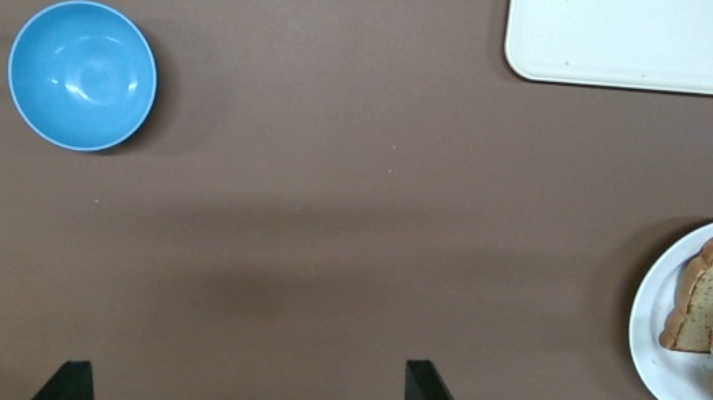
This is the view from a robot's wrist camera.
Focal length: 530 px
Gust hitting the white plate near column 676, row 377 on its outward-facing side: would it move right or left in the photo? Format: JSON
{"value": "left"}
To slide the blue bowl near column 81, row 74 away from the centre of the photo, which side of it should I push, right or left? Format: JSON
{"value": "right"}
